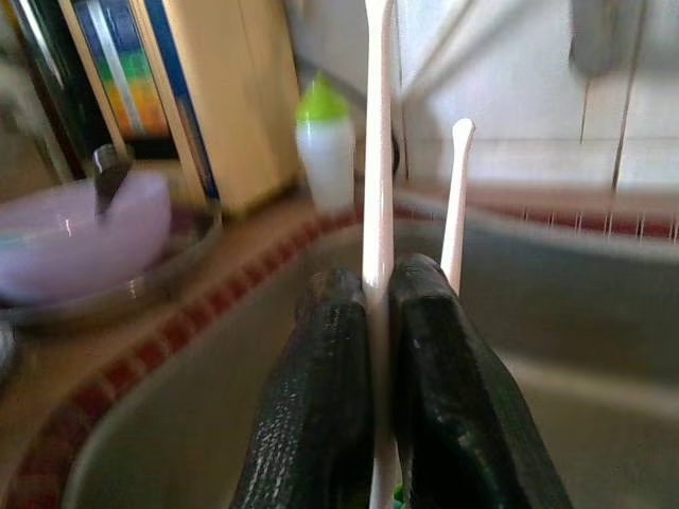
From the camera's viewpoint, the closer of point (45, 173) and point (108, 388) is point (108, 388).
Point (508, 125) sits 387 mm from the camera.
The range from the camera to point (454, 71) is 389 mm.
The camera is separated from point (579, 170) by 375 mm.
